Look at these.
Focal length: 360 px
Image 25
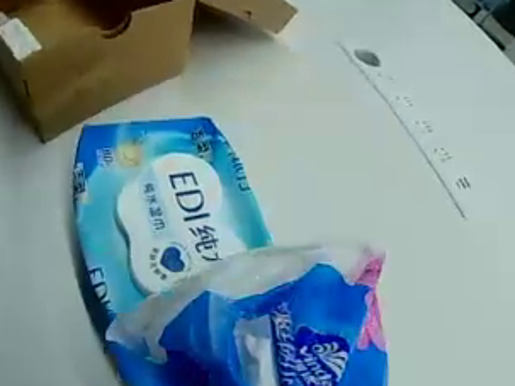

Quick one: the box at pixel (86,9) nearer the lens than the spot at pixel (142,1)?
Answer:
no
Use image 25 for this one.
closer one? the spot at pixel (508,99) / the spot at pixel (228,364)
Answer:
the spot at pixel (228,364)
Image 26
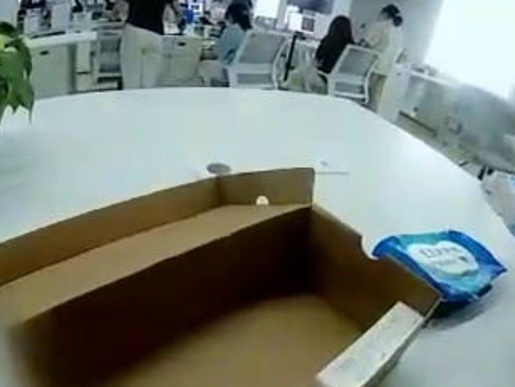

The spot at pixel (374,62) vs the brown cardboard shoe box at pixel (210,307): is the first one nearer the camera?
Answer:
no
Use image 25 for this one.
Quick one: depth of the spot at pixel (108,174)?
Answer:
around 8.5 inches
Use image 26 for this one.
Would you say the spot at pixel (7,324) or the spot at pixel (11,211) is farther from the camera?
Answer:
the spot at pixel (11,211)
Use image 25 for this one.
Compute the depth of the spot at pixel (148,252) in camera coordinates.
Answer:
around 7.6 inches
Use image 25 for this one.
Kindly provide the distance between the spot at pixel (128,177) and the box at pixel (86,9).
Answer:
around 12.3 inches
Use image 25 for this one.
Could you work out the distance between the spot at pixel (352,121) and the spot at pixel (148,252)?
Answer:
around 10.2 inches
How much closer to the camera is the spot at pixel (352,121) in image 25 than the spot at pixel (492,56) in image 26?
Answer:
126.1 inches
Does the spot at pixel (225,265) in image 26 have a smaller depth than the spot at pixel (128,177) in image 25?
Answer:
no
